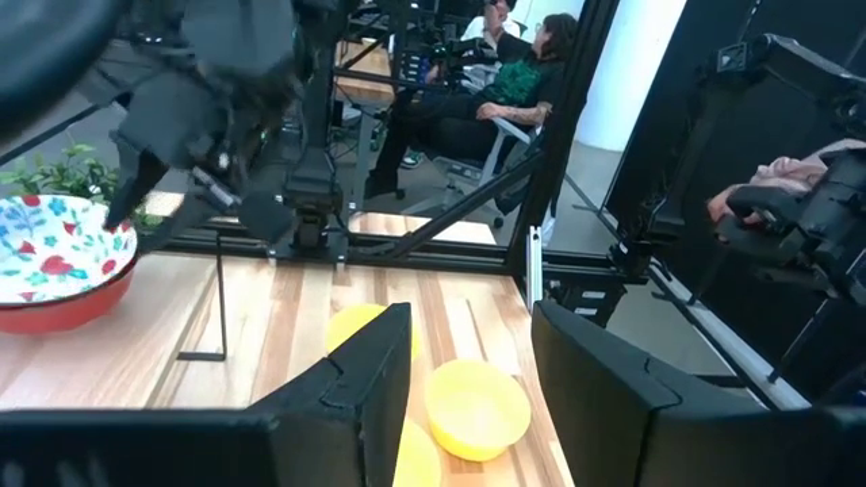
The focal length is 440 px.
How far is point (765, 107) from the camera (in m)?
2.120
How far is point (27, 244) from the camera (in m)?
0.355
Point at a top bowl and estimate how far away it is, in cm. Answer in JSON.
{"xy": [64, 256], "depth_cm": 36.6}
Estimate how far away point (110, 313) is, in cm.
36.5
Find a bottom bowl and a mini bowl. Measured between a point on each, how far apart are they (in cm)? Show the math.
Bottom bowl: at (52, 317), depth ≈ 30.1 cm
Mini bowl: at (479, 413), depth ≈ 51.9 cm
Gap across the image ≈ 35.2 cm
Depth gap = 51.9 - 30.1 = 21.8 cm
Total distance = √(gap across the image² + depth gap²) = √(35.2² + 21.8²) = 41.4 cm
